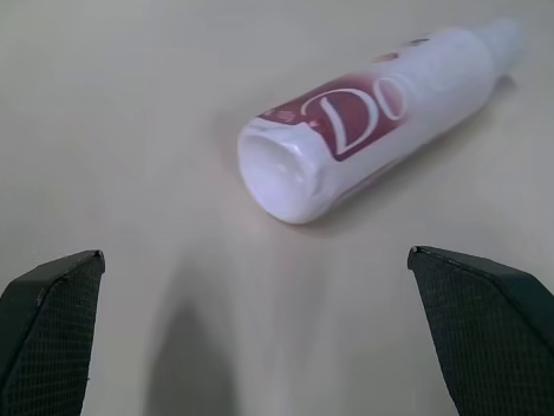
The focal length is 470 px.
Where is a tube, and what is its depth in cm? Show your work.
Pixel: (384, 115)
Edges: (360, 71), (410, 153)
Size in pixels = sqrt((410 - 360)^2 + (153 - 71)^2) = 96 px
Actual size: about 3.1 cm
Depth = focal length * actual size / size in pixels = 470 * 3.1 / 96 = 15.2 cm
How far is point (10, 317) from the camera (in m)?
0.07
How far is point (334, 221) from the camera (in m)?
0.15
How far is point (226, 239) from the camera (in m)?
0.14
